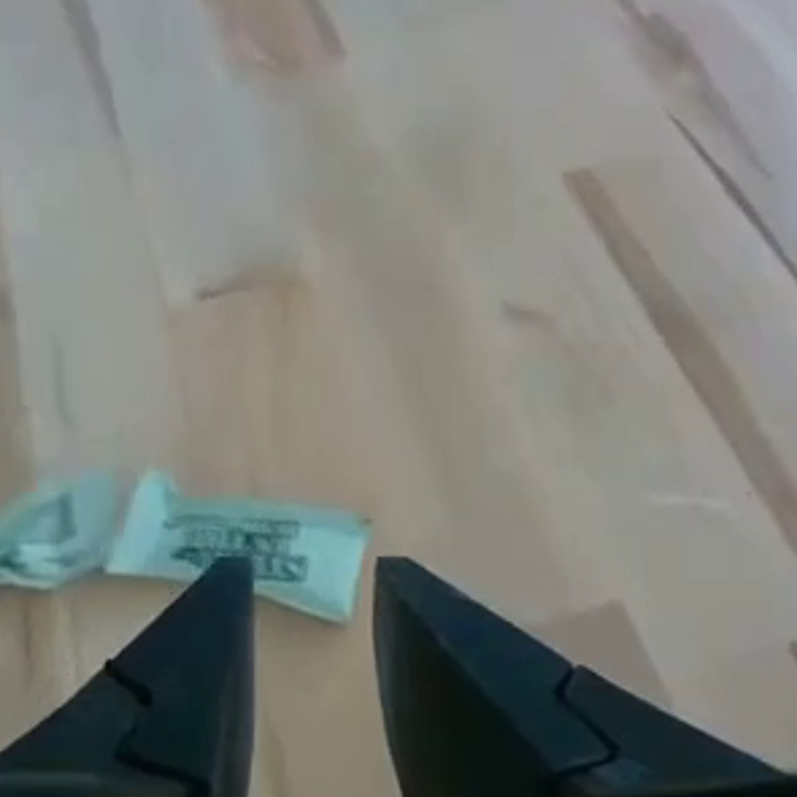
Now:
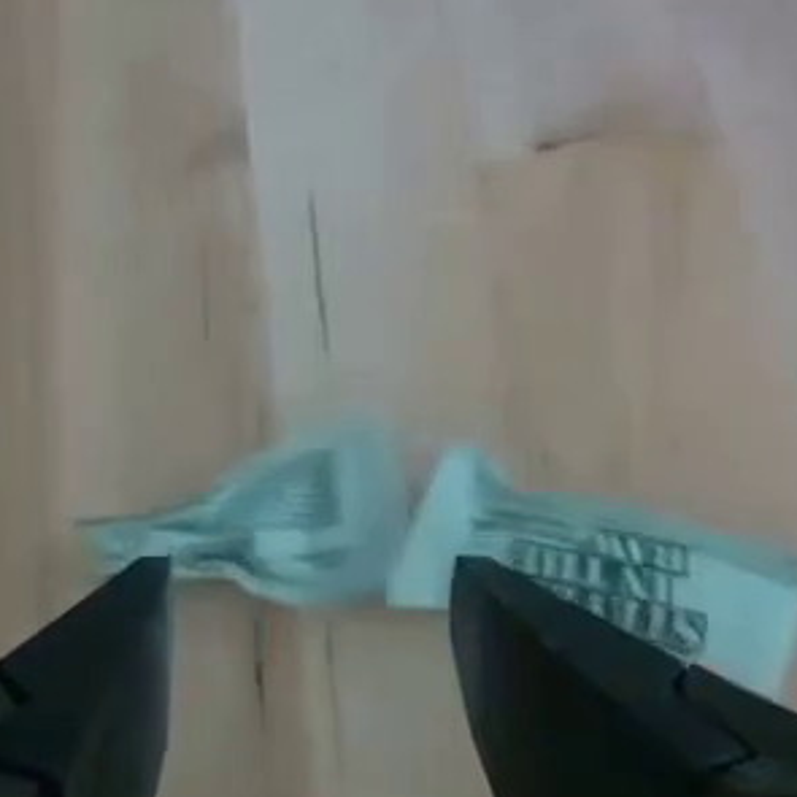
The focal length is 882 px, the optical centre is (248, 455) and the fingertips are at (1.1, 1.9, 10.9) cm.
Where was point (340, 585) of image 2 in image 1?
[78, 572]
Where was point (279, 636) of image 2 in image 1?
[40, 613]
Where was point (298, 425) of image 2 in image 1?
[50, 476]
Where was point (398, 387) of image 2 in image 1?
[115, 448]
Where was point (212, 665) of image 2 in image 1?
out of view
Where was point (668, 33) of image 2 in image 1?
[278, 225]
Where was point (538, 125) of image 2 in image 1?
[200, 282]
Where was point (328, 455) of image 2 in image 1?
[68, 493]
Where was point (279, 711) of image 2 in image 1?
[39, 663]
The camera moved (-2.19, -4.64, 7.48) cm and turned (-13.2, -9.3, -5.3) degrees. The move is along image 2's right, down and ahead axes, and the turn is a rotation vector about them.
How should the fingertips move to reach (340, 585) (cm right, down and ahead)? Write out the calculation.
In image 1: (78, 572)
Lens distortion: small
With the camera's turn undone = (78, 572) rotated by (13.2, 9.3, 5.3) degrees = (223, 358)
Shift in y = 358 - 585 = -227 px
Pixels from centre = 358 - 455 = -97 px
Depth = (focal length × move down - pixels from centre × move ahead) / shift = (882 × (-4.64) - (-97) × 7.48) / (-227) = (-4092.48 - (-725.56)) / (-227) = -3366.92 / (-227) = 14.8 cm
Right of the camera = (x - centre x) × depth / focal length = (340 - 248) × 14.8 / 882 = 1.5 cm
Down from the camera = (y - centre y) × depth / focal length = (585 - 455) × 14.8 / 882 = 2.2 cm
From the fingertips = (right, down, depth) - fingertips = (1.5, 2.2, 14.8) - (1.1, 1.9, 10.9) = (0.4, 0.3, 3.9) cm
If I closed now, would that point be between the fingertips? no
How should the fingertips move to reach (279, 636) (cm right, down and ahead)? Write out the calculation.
In image 1: (40, 613)
Lens distortion: small
With the camera's turn undone = (40, 613) rotated by (13.2, 9.3, 5.3) degrees = (185, 394)
Shift in y = 394 - 636 = -242 px
Pixels from centre = 394 - 455 = -61 px
Depth = (focal length × move down - pixels from centre × move ahead) / shift = (882 × (-4.64) - (-61) × 7.48) / (-242) = (-4092.48 - (-456.28)) / (-242) = -3636.2 / (-242) = 15.0 cm
Right of the camera = (x - centre x) × depth / focal length = (279 - 248) × 15.0 / 882 = 0.5 cm
Down from the camera = (y - centre y) × depth / focal length = (636 - 455) × 15.0 / 882 = 3.1 cm
From the fingertips = (right, down, depth) - fingertips = (0.5, 3.1, 15.0) - (1.1, 1.9, 10.9) = (-0.6, 1.2, 4.1) cm
If I closed now, would that point be between the fingertips? no
